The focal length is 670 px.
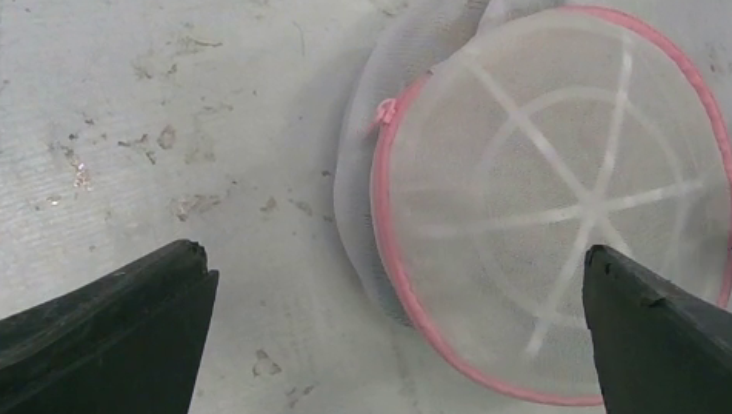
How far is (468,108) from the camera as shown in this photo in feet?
0.80

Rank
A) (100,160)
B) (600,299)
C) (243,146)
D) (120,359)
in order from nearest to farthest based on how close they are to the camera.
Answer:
(120,359) < (600,299) < (100,160) < (243,146)

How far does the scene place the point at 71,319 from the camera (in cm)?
10.0

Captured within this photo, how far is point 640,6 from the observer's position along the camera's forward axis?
438 mm

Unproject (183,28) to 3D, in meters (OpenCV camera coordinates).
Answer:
(-0.085, -0.083, 0.314)

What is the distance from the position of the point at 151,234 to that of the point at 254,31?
0.358 feet

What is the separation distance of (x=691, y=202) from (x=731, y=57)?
277 millimetres

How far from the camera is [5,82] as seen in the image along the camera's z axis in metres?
0.28

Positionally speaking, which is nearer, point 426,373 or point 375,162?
point 375,162

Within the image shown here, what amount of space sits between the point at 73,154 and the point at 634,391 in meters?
0.25

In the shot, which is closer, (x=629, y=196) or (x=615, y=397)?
(x=615, y=397)

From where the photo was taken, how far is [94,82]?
11.67 inches

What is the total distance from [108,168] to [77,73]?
43mm

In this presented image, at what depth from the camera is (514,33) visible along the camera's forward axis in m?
0.24

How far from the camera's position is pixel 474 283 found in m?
0.25

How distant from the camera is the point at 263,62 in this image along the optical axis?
32.8 centimetres

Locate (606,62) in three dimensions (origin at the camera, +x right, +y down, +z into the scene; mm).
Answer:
(92, -55, 246)

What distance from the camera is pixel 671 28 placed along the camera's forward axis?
1.468 ft

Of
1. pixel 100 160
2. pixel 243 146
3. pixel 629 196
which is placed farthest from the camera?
pixel 243 146

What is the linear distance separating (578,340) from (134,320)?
188mm

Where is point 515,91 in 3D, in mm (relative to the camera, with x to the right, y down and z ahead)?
(56, -43, 242)

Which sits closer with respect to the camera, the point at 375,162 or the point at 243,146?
the point at 375,162

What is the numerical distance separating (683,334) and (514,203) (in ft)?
0.52
